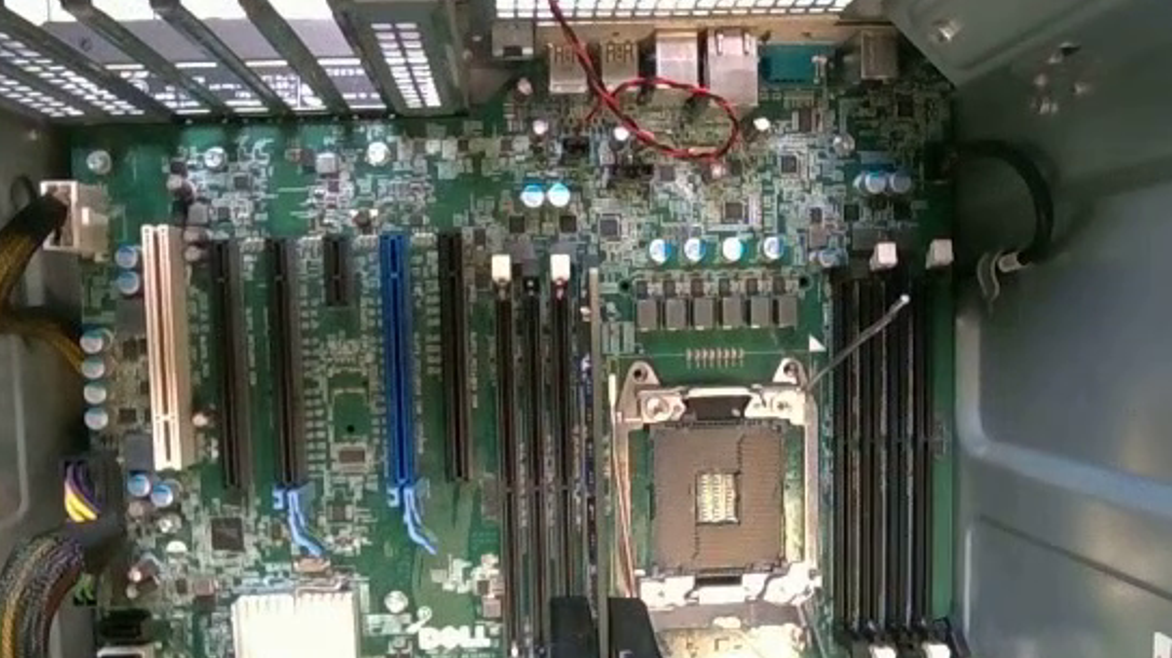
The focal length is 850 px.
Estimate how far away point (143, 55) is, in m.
0.23
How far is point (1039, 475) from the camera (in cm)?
27.4
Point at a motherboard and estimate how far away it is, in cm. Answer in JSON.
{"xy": [439, 374], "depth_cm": 31.3}
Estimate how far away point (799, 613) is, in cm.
31.8
